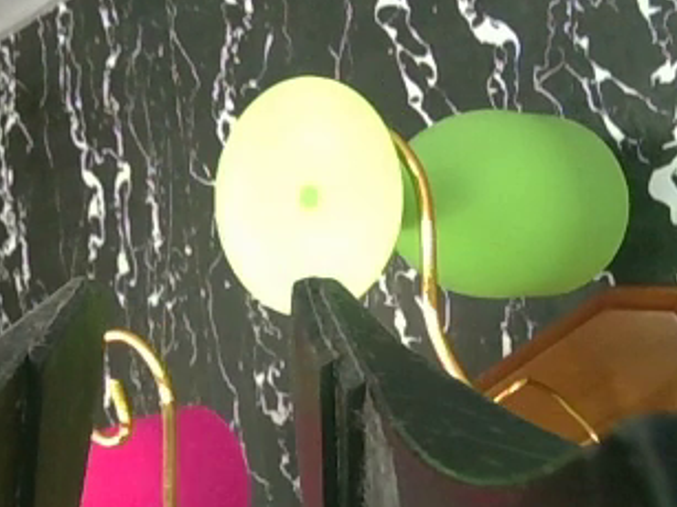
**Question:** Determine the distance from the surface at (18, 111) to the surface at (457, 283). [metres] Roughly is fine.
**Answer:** 0.60 m.

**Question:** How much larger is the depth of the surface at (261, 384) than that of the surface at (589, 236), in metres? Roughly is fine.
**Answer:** 0.27 m.

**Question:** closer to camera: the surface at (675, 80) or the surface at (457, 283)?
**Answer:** The surface at (457, 283).

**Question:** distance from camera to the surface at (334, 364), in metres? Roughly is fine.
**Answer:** 0.11 m.

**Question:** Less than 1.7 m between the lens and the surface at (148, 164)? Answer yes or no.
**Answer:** Yes.

